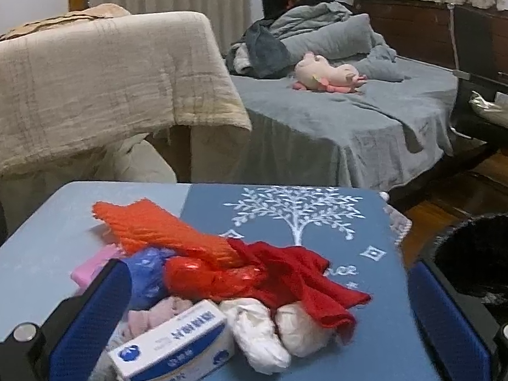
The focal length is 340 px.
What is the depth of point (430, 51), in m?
2.557
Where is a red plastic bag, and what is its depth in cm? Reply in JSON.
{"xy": [207, 277], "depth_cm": 30.2}
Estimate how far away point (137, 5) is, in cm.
229.5
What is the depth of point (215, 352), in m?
0.258
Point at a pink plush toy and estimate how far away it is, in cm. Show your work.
Position in the image: (328, 74)
Endpoints: (294, 68), (364, 82)
Apparent span = sqrt((364 - 294)^2 + (82 - 68)^2) = 71 px
Actual span: about 31.1 cm
Distance = focal length * actual span / apparent span = 340 * 31.1 / 71 = 148.9 cm
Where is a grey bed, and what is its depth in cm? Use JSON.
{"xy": [350, 107], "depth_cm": 116.5}
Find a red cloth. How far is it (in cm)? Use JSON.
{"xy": [301, 277], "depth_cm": 29.9}
